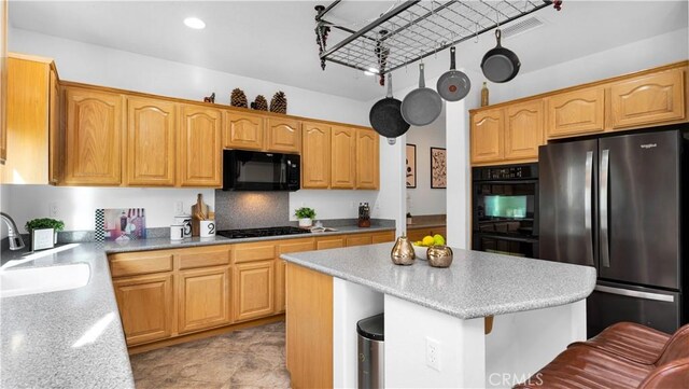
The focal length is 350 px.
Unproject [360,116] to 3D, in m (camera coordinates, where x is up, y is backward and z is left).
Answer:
(1.08, -4.91, -0.22)

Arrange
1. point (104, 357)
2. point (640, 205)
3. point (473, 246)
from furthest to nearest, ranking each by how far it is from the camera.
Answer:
point (473, 246) → point (640, 205) → point (104, 357)

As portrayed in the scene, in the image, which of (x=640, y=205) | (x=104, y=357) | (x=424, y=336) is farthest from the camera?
(x=640, y=205)

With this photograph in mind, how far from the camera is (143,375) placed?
251cm

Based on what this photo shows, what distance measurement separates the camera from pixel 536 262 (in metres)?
2.03

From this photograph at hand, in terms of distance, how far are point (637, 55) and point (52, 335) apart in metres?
4.28

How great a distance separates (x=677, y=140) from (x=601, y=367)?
1.98m

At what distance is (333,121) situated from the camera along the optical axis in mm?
4598

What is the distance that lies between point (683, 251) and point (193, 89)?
4260 millimetres

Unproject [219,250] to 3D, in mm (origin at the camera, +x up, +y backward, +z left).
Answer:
(-509, -3199, 1140)

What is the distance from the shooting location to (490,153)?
357 centimetres

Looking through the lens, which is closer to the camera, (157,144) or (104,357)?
(104,357)

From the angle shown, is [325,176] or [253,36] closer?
[253,36]

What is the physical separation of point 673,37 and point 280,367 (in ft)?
13.4

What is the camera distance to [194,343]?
3.09 metres

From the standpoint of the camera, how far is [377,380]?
5.53 ft

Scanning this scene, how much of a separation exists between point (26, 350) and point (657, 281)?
11.0ft

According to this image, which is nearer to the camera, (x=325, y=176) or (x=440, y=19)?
(x=440, y=19)

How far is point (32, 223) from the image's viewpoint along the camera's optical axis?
262cm

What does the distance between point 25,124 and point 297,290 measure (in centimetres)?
200

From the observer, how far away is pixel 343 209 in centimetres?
473

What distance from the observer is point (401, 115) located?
2379 millimetres

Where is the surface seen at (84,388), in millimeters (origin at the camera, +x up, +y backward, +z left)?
(-403, -732, 540)
